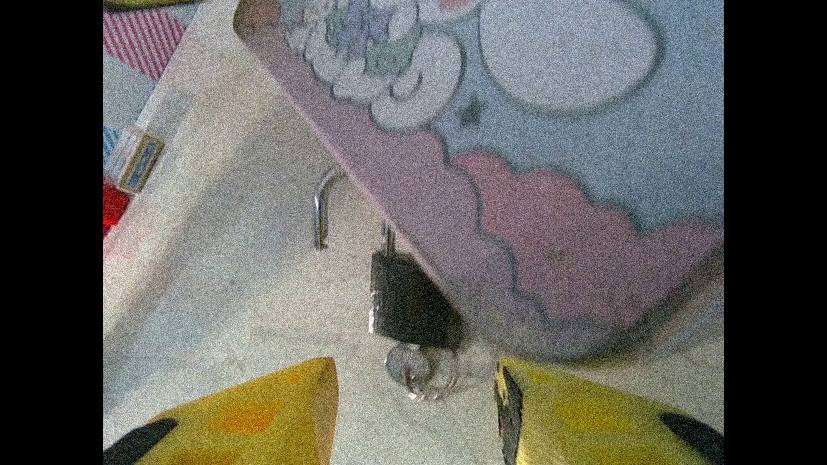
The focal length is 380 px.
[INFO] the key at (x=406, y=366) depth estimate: 13.6 centimetres
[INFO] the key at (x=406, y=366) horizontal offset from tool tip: 0.3 centimetres left
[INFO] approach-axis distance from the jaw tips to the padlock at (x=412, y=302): 3.2 centimetres
